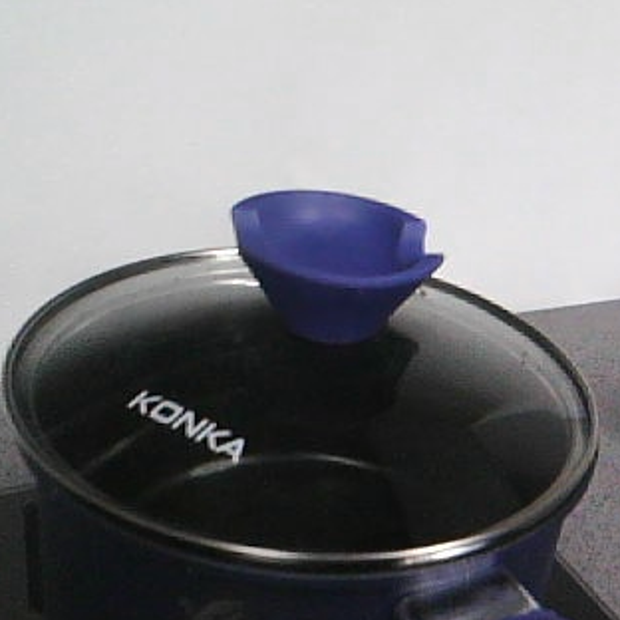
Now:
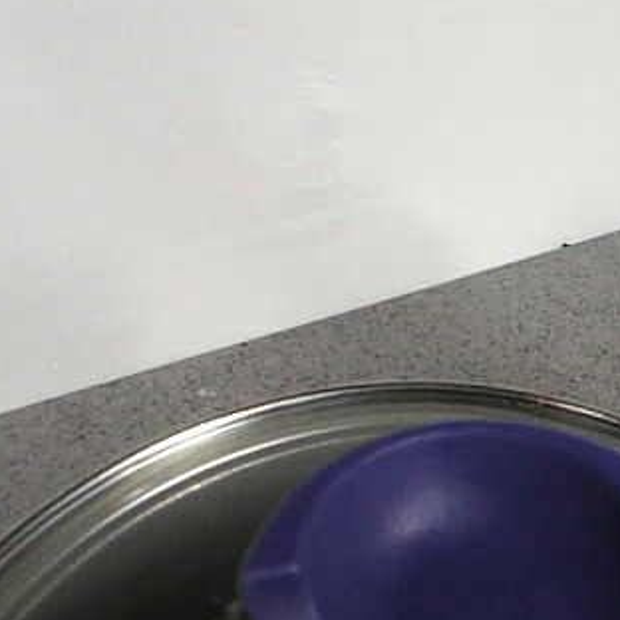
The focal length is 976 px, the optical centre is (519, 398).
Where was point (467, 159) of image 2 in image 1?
hidden
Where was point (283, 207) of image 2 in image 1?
hidden
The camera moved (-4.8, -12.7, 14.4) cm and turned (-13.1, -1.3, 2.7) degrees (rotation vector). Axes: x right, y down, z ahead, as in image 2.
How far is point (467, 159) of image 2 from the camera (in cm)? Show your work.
In image 1: hidden, so can't triangulate
Depth ≈ 42.3 cm
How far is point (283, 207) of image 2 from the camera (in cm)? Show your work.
In image 1: hidden, so can't triangulate
Depth ≈ 38.0 cm
